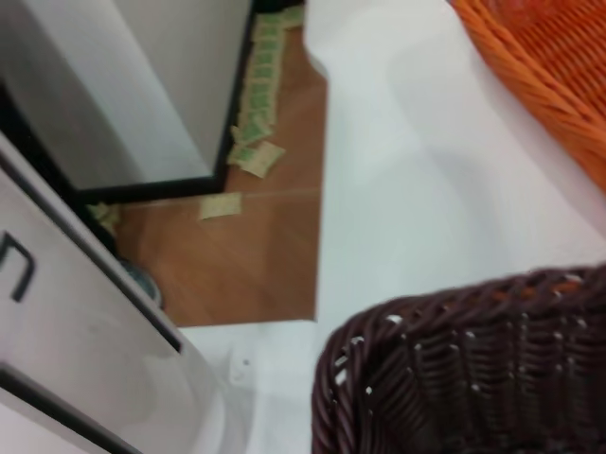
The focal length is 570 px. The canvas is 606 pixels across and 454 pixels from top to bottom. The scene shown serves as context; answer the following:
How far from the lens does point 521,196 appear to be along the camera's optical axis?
1.138ft

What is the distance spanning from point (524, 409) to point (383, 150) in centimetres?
19.1

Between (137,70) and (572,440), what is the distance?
1.05 metres

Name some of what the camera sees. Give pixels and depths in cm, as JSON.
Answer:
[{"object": "wooden floor", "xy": [247, 246], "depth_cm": 127.5}]

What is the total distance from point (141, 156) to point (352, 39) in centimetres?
94.3

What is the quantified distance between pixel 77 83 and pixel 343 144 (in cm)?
91.2

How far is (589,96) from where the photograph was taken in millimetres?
369

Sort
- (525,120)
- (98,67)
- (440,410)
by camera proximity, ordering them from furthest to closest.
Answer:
(98,67) > (525,120) > (440,410)

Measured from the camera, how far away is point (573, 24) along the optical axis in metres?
0.41

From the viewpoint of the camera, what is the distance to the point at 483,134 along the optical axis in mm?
383

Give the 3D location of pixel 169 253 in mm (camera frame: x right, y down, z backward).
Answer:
(-324, 59, -1324)

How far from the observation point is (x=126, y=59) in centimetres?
110.4

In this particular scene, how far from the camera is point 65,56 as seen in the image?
1.09m

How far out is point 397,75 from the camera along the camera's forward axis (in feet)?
1.45

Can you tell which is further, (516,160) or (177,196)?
(177,196)

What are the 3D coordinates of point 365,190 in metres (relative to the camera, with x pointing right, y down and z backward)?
(0.037, -0.025, -0.380)

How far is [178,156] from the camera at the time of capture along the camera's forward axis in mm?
1325

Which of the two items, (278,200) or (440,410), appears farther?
(278,200)
